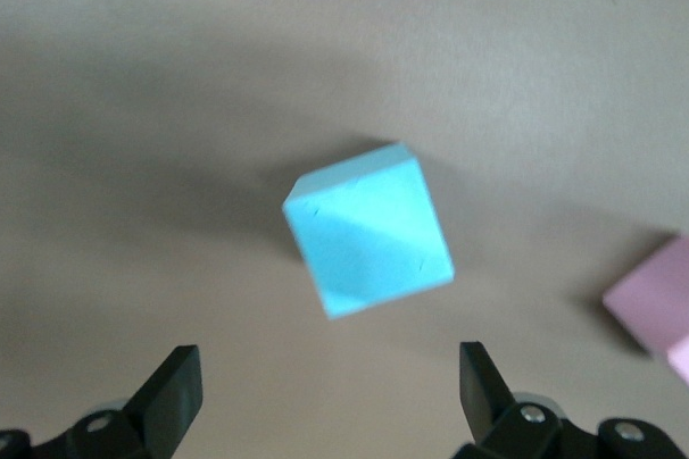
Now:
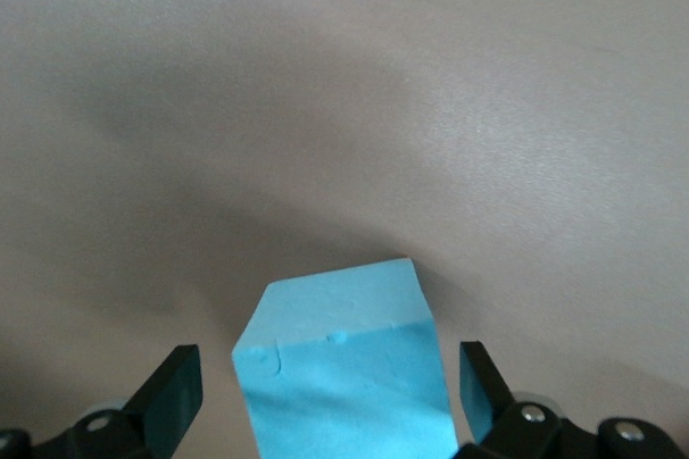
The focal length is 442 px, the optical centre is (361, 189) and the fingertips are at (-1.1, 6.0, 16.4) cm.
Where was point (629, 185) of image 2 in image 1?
[559, 62]
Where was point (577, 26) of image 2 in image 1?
out of view
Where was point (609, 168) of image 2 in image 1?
[543, 51]
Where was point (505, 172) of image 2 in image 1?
[463, 65]
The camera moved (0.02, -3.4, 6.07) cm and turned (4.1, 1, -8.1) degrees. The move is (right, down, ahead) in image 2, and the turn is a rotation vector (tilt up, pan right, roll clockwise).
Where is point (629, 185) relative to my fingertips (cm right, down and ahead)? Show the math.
Match in image 1: (559, 62)
Lens distortion: small
Corrected for the turn = (559, 62) rotated by (-4.1, -1, 8.1) degrees = (560, 124)
Parallax in x = 560 - 629 = -69 px
Pixels from centre = 560 - 361 = 199 px
Depth = (focal length × move right - pixels from centre × move ahead) / parallax = (442 × 0.02 - 199 × 6.07) / (-69) = (8.84 - 1207.93) / (-69) = -1199.09 / (-69) = 17.4 cm
Right of the camera ≈ 10.7 cm
Down from the camera ≈ -0.1 cm
From the fingertips = (right, down, depth) - fingertips = (10.7, -0.1, 17.4) - (-1.1, 6.0, 16.4) = (11.8, -6.1, 1.0) cm
Is that point where the fingertips would close? no
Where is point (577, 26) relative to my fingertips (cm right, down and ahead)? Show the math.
Match in image 1: out of view, so can't triangulate
Estimated depth ≈ 16.6 cm
Right of the camera = (x - centre x) × depth / focal length = (577 - 361) × 16.6 / 442 = 8.1 cm
Down from the camera = (y - centre y) × depth / focal length = (26 - 189) × 16.6 / 442 = -6.1 cm
From the fingertips = (right, down, depth) - fingertips = (8.1, -6.1, 16.6) - (-1.1, 6.0, 16.4) = (9.2, -12.1, 0.2) cm
Is that point where the fingertips would close? no
